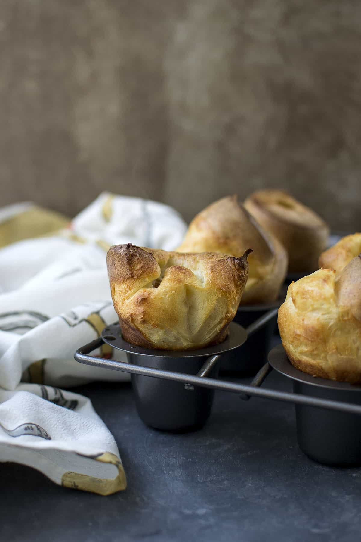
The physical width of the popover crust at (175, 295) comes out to 7.5 cm.
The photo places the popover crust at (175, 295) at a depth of 44.9 cm.
